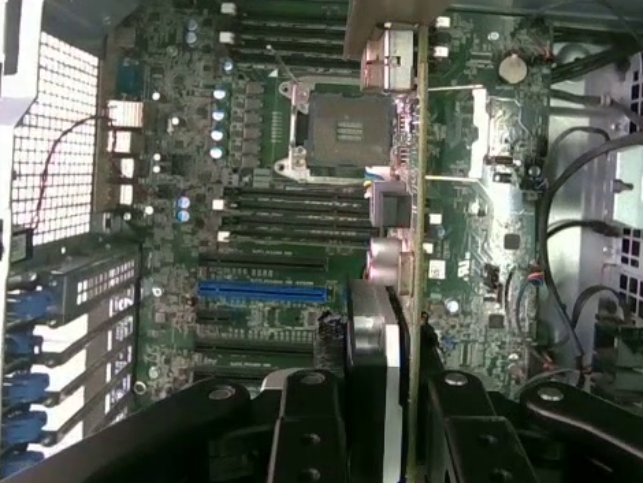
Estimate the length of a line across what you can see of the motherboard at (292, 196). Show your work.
Actual size ≈ 29.2 cm
Opposite edges: (119, 200), (536, 192)
Size in pixels = √((536 - 119)² + (200 - 192)²) = 417 px
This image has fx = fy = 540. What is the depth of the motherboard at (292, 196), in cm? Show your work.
Depth = focal length × actual size / size in pixels = 540 × 29.2 / 417 = 37.8 cm
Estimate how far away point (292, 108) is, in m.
0.379
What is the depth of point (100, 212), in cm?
35.2
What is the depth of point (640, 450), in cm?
8.4
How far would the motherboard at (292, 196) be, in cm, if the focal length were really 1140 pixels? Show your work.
Depth = focal length × actual size / size in pixels = 1140 × 29.2 / 417 = 79.8 cm
